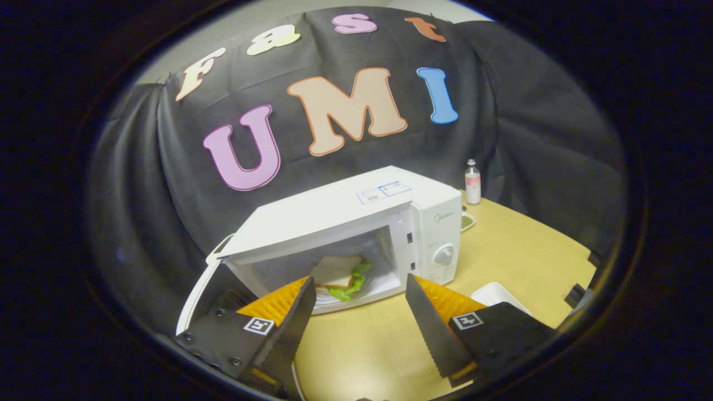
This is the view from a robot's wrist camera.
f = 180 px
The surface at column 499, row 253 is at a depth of 13.4 in.
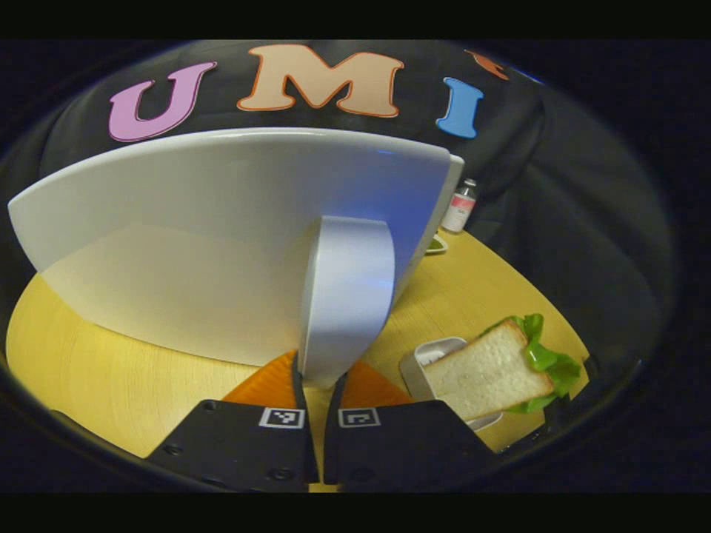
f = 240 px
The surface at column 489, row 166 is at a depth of 23.4 in.
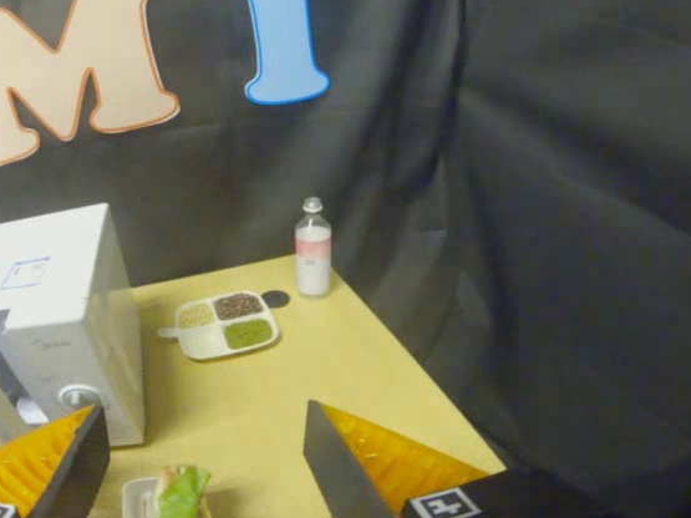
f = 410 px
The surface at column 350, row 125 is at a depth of 27.9 in.
